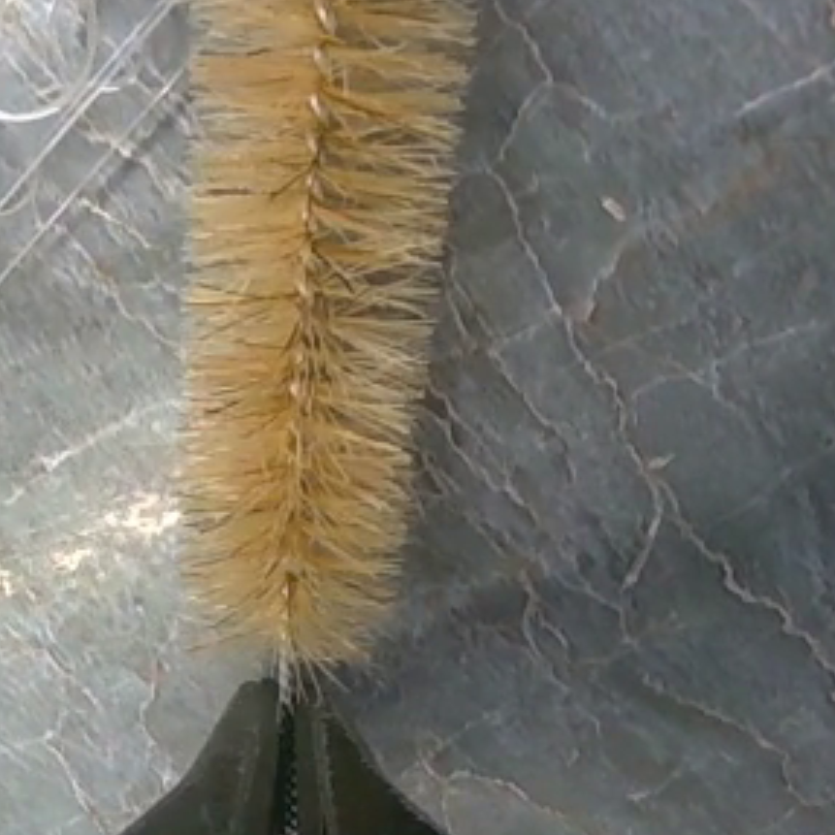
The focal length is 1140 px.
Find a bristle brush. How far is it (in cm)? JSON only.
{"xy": [338, 7], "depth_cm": 10.8}
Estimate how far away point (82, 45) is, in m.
0.121
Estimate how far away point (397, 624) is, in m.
0.146
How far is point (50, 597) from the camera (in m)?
0.151
